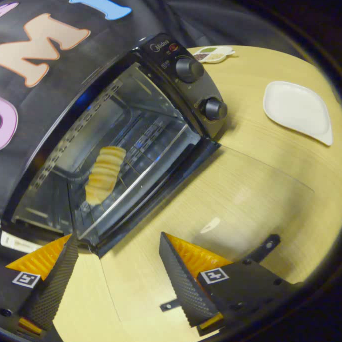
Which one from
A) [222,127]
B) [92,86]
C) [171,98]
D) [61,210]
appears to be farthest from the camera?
[222,127]

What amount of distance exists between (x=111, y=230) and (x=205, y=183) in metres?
0.156

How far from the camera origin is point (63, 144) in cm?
12.5

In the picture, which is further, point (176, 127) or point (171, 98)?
point (176, 127)

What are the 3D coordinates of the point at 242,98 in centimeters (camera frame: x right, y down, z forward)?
(15.7, -16.0, 27.4)

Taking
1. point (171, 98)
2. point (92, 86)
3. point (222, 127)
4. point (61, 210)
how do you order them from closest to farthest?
1. point (92, 86)
2. point (171, 98)
3. point (61, 210)
4. point (222, 127)

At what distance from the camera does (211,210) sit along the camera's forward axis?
20.7cm

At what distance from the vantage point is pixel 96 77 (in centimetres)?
11.3

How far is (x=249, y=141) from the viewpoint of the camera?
0.229 m

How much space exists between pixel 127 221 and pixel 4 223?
0.171 meters

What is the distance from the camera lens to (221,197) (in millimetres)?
211

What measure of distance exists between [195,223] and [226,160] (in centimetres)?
11.0

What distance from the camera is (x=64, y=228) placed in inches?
7.03

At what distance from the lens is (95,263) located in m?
0.229

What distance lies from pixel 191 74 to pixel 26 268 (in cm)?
23.7

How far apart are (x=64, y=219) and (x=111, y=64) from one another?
0.242 m

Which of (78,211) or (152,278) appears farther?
(78,211)

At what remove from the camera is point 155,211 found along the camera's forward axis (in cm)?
24.3

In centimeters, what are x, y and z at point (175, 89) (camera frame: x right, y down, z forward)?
(1.2, -10.3, 16.2)

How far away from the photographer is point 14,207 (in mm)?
114

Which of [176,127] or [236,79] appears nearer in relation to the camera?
[176,127]

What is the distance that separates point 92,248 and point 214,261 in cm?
19.1

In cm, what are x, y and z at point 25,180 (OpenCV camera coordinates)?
(-14.1, 1.0, 11.3)
